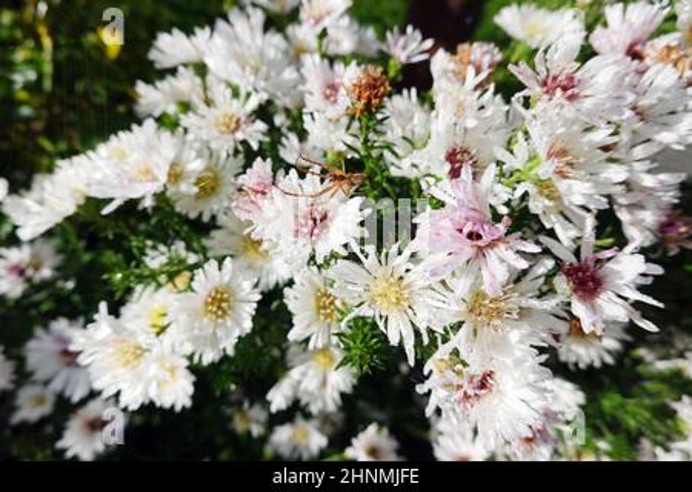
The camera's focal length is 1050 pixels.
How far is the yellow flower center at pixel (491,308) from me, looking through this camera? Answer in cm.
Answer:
25.5 centimeters
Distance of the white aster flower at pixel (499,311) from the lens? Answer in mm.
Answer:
256 millimeters
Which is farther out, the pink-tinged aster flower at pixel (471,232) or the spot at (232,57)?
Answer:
the spot at (232,57)
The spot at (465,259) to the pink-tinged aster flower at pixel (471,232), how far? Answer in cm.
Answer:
0.6 centimeters
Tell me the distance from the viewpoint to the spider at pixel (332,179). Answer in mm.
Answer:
261 millimeters
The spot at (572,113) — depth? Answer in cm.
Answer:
25.6 centimeters
